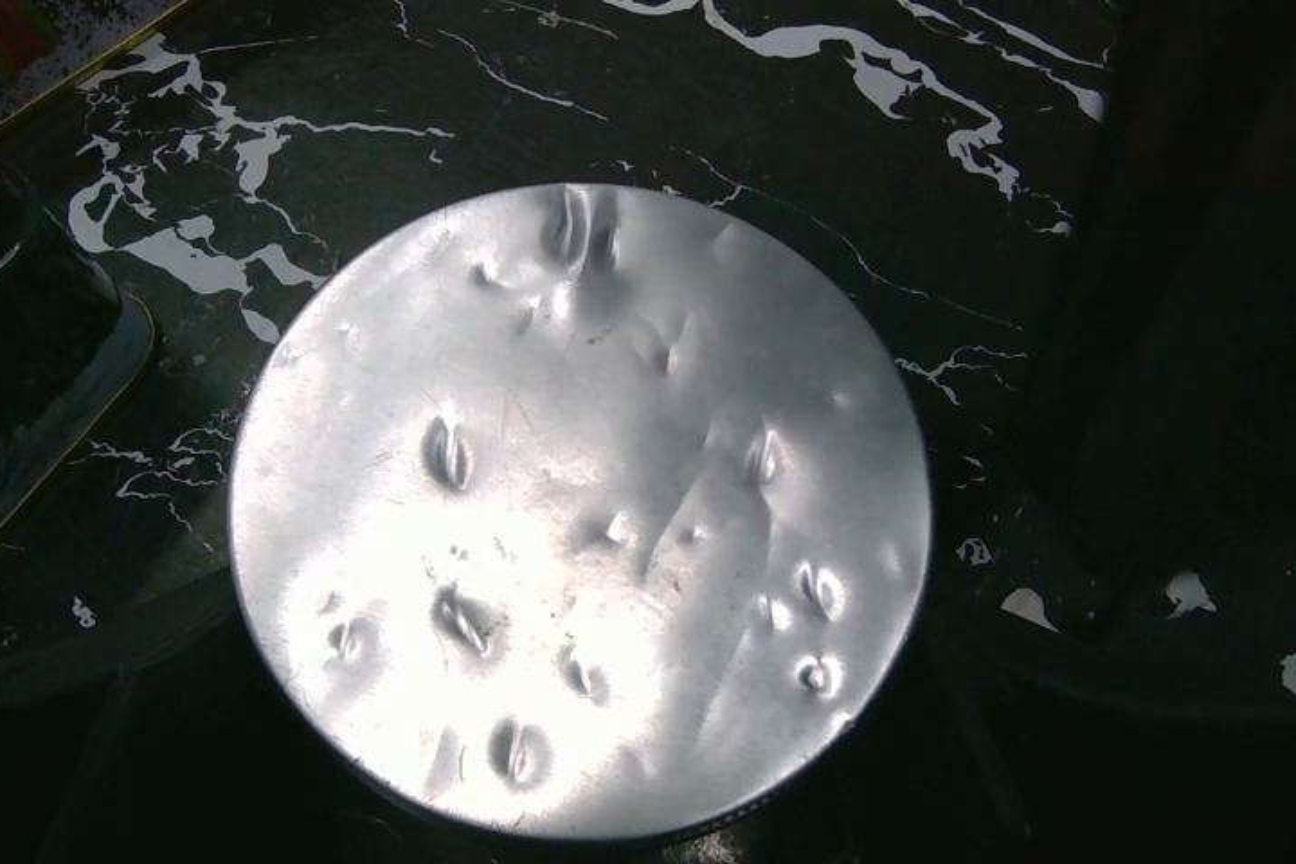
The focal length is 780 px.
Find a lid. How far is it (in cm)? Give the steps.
Location: (582, 494)
Edges: (231, 513), (929, 513)
Apparent size = 929 - 231 = 698 px
Physical size ≈ 7.8 cm
Depth = focal length × physical size / apparent size = 780 × 7.8 / 698 = 8.7 cm
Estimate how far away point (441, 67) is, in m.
0.203
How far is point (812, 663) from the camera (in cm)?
8.1
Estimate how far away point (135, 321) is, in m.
0.160
